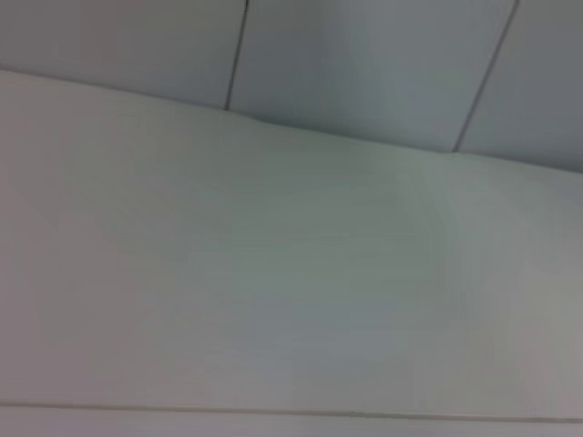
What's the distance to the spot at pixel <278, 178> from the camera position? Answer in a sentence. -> Relative to the camera, the spot at pixel <278, 178> sits at a depth of 65.2 centimeters.
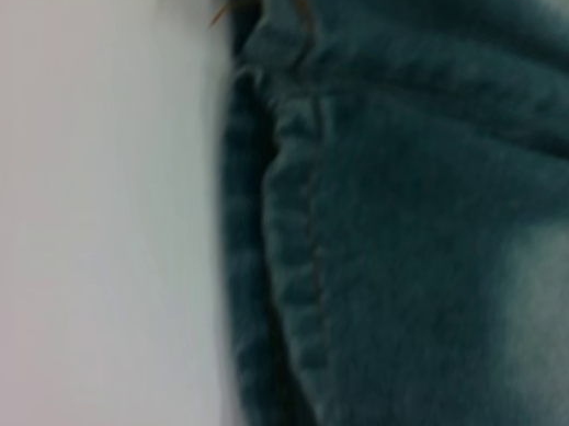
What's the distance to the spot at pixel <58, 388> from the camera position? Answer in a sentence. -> Relative to the camera, the spot at pixel <58, 388> sits at a depth of 14.8 centimeters.
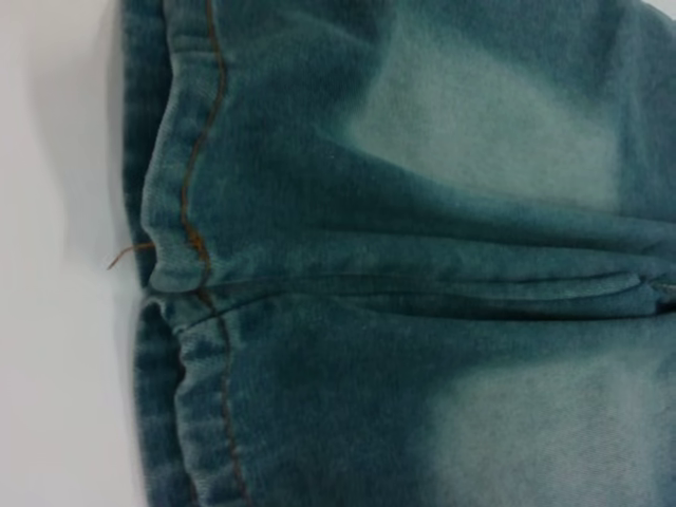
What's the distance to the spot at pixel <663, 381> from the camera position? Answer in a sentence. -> Relative to the camera, the spot at pixel <663, 381> sits at a depth of 32.1 centimeters.
